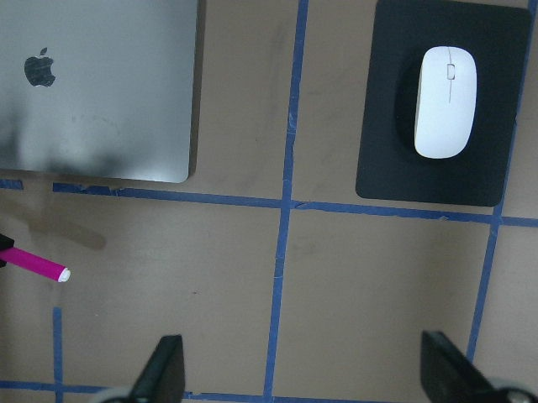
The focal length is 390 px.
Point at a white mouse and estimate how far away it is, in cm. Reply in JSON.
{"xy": [447, 81], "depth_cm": 38.6}
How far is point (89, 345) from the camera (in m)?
0.450
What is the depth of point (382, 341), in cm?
46.0
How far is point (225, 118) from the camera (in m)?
0.409
